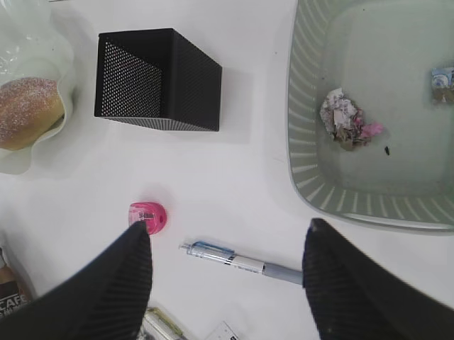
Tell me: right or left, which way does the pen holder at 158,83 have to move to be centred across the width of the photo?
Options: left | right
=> right
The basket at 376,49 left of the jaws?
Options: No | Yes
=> No
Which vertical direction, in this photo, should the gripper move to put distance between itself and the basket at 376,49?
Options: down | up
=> down
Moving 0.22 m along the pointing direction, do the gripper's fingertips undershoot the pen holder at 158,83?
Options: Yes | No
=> Yes
